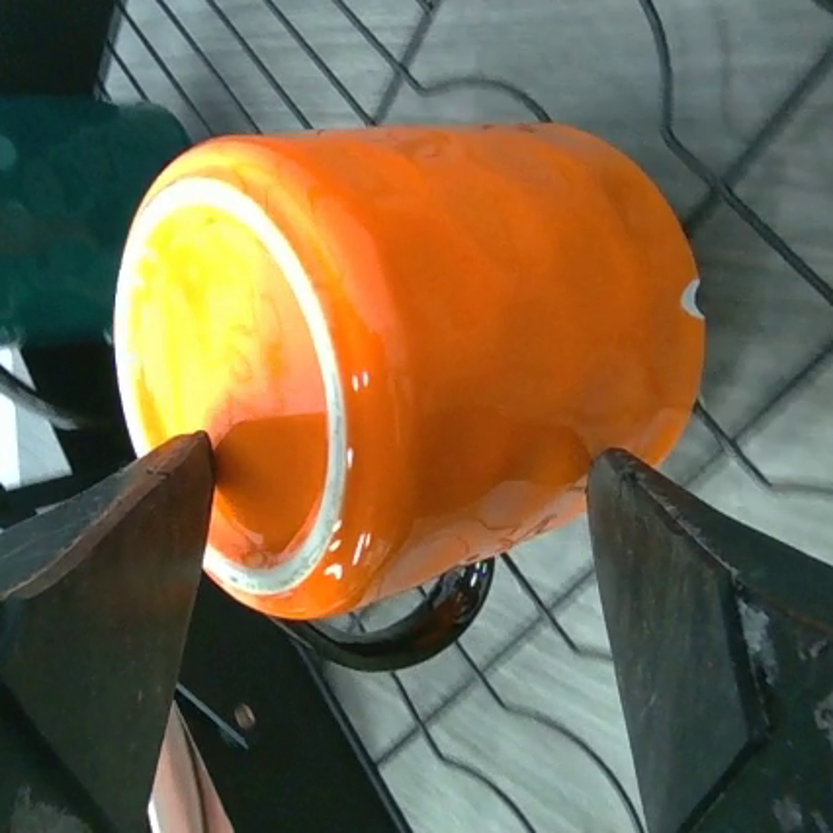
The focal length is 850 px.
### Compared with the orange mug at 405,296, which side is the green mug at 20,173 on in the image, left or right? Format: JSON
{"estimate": "left"}

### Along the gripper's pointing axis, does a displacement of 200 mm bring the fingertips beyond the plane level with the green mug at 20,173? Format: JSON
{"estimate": true}

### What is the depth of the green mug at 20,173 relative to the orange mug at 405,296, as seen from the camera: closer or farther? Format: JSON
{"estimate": "farther"}

